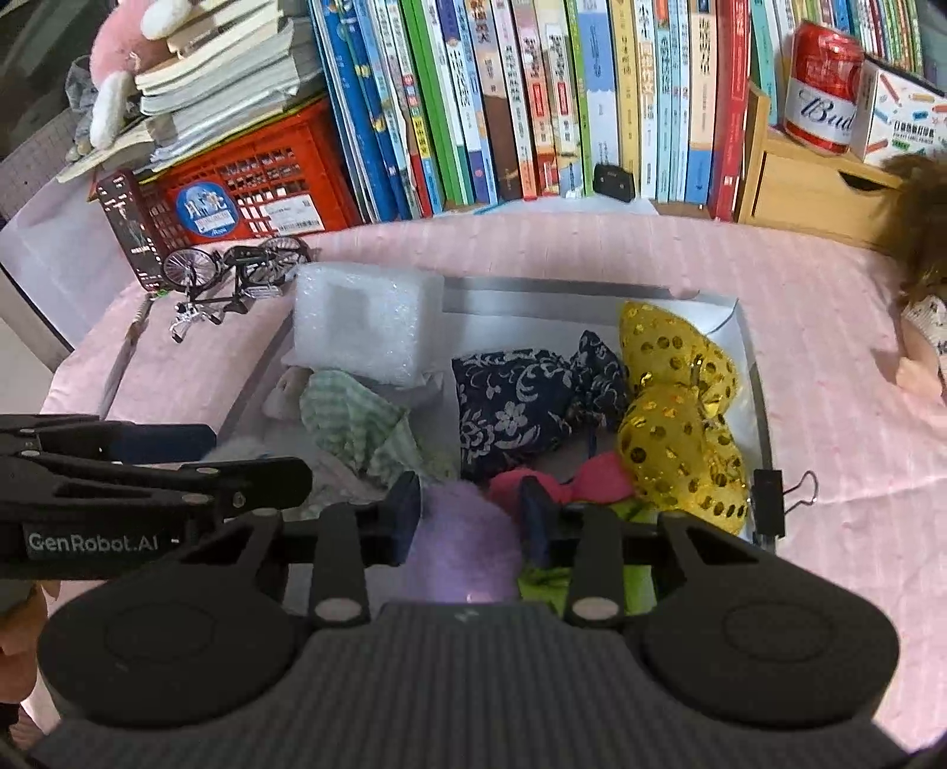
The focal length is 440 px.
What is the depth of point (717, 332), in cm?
24.6
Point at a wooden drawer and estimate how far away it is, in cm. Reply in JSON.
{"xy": [805, 190], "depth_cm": 27.8}
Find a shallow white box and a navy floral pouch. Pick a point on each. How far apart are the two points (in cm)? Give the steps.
Shallow white box: at (734, 314), depth: about 23.3 cm
Navy floral pouch: at (521, 409), depth: about 21.3 cm
Difference in the image plane: about 14.7 cm
Depth difference = 23.3 - 21.3 = 2.0 cm
Straight-line distance = sqrt(difference in the image plane^2 + depth difference^2) = sqrt(14.7^2 + 2.0^2) = 14.8 cm
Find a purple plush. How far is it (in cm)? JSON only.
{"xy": [465, 545], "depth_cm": 13.0}
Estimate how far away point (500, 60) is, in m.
0.298
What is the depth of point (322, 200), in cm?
38.2
